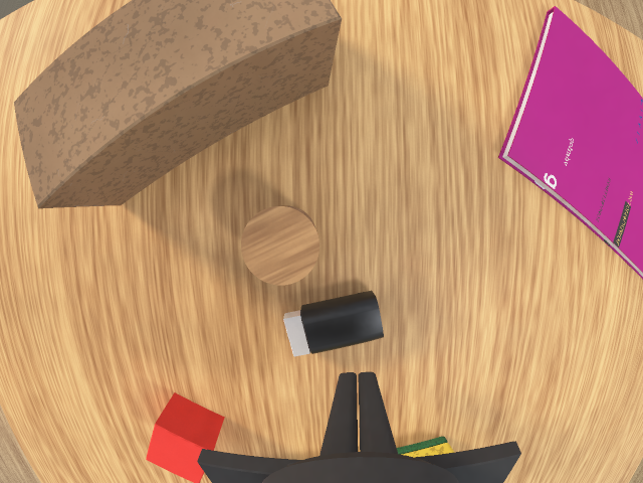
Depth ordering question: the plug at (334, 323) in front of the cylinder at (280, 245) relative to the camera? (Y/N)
N
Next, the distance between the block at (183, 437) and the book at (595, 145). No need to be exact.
28 cm
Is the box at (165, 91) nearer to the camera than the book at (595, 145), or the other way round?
The box
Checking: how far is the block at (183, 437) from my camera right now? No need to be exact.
13 cm
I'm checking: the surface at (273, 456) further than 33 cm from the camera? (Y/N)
N
